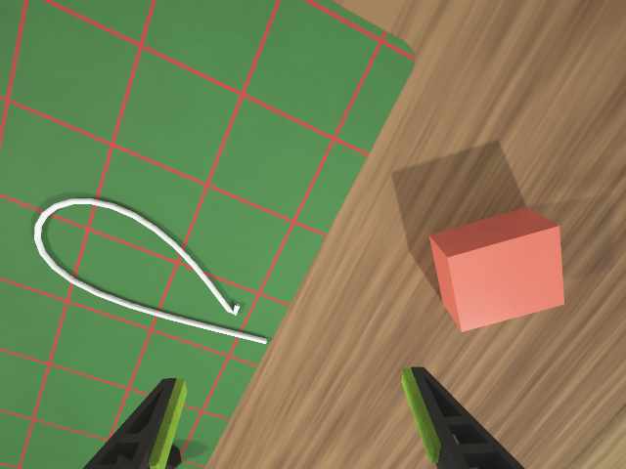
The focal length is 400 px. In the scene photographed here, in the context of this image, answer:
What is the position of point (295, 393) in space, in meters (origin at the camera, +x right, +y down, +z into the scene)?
(-0.011, 0.106, 0.264)

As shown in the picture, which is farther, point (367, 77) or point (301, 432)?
point (301, 432)

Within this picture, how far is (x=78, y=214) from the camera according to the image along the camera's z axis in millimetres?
211

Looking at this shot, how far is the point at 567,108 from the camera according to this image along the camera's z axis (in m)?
0.20

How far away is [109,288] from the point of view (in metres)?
0.23

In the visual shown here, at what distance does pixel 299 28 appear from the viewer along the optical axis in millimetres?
182

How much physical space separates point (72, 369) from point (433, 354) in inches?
9.02

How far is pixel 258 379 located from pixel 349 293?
85mm

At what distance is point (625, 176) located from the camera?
216 mm

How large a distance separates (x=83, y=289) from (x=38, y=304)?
29mm

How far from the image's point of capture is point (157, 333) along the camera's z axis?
9.52 inches

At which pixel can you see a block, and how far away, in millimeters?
(499, 268), 201 millimeters

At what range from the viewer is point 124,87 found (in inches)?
7.43

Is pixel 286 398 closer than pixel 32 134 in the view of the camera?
No

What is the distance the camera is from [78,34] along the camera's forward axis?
180 mm

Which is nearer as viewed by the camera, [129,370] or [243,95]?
[243,95]

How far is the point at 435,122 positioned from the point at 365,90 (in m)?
0.04

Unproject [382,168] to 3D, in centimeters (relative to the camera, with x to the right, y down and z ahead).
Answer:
(3.7, -3.5, 20.9)
